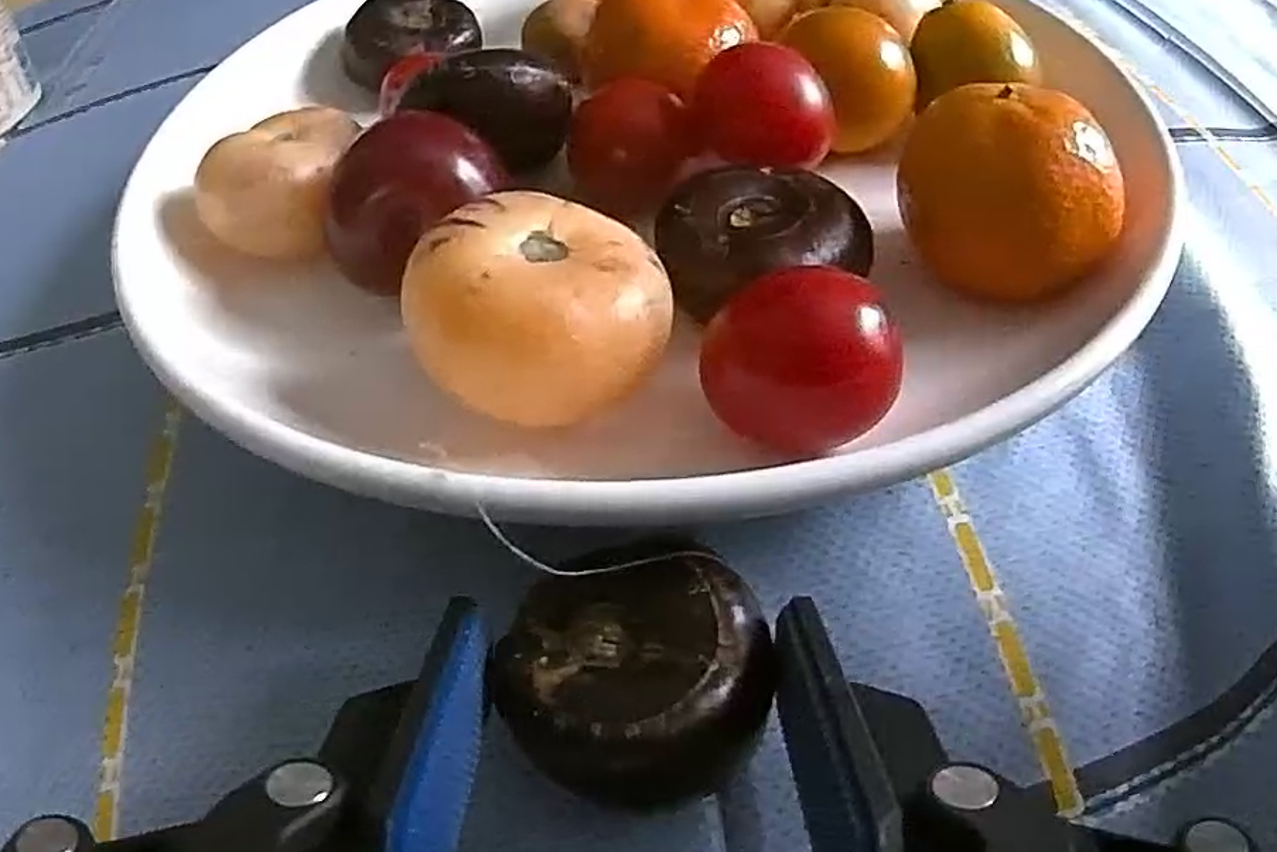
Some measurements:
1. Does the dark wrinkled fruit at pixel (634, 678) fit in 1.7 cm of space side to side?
No.
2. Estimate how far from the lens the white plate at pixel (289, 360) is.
Roughly 17 cm from the viewpoint.
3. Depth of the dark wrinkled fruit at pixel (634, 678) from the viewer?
It's roughly 12 cm from the lens.
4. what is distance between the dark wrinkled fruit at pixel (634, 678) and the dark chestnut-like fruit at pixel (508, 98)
approx 13 cm
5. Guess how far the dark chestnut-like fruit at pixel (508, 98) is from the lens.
It's about 19 cm away.
